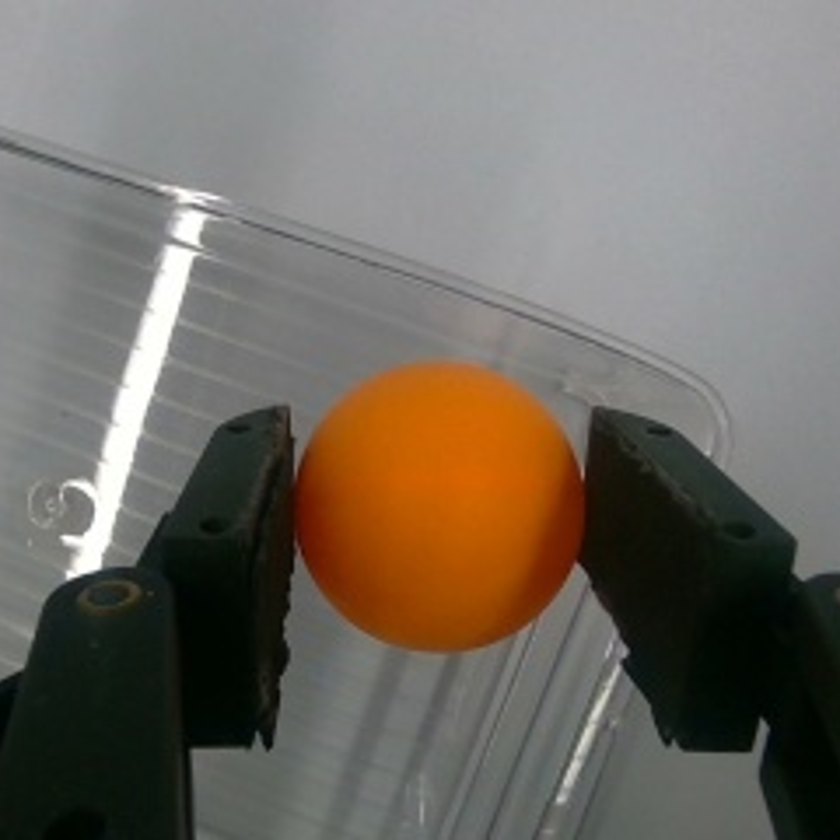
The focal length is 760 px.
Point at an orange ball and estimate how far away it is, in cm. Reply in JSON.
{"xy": [442, 505], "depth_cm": 7.8}
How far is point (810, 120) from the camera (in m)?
0.18
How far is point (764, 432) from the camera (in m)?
0.19
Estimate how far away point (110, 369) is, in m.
0.20
